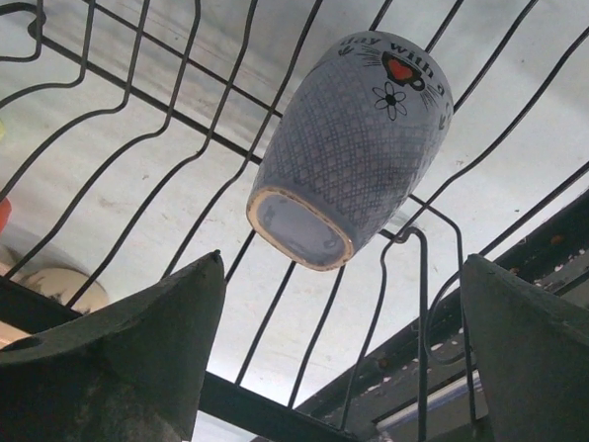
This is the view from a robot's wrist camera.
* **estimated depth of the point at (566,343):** 7.4 cm
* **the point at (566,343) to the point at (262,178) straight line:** 10.5 cm
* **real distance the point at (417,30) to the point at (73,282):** 37.4 cm
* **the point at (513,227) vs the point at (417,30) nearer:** The point at (417,30)
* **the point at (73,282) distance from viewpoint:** 42.3 cm
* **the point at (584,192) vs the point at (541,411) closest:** The point at (541,411)
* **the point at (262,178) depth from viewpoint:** 15.1 cm
